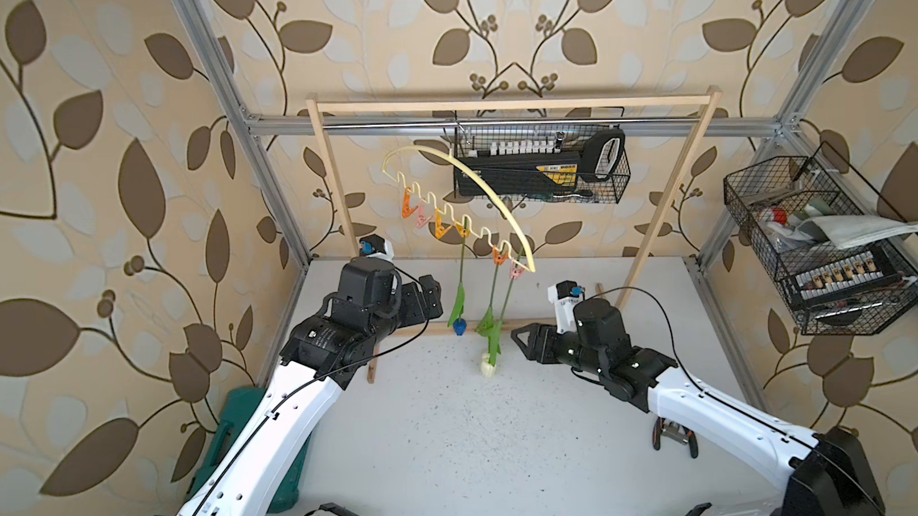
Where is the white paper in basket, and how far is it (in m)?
(841, 232), 0.639 m
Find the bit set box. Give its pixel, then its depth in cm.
(868, 269), 66.3 cm
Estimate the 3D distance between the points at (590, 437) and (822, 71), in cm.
86.8
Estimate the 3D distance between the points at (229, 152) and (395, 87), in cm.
39.8
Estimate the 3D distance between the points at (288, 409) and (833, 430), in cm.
58.1
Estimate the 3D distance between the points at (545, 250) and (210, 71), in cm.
89.4
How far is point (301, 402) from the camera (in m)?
0.440
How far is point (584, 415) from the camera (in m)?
0.934
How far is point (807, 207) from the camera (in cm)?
77.0
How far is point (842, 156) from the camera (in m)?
0.766
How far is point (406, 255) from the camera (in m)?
1.237
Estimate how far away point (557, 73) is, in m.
0.864
